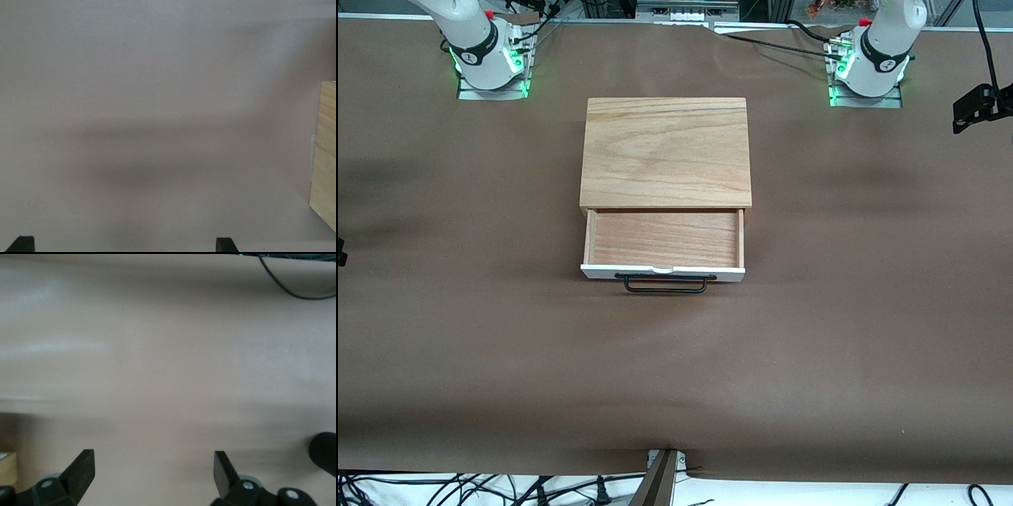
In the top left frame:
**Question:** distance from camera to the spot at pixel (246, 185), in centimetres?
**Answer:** 56.7 cm

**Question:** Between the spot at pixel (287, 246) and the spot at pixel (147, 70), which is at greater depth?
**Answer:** the spot at pixel (287, 246)

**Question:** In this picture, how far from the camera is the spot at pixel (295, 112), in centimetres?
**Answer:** 53.2 cm

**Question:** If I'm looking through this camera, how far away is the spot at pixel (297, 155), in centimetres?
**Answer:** 55.5 cm

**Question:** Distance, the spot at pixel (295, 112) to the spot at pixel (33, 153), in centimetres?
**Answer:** 45.9 cm

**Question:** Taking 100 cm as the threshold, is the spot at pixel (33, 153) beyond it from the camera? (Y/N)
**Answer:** N

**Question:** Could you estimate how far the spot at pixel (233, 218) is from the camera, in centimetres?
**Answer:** 58.7 cm

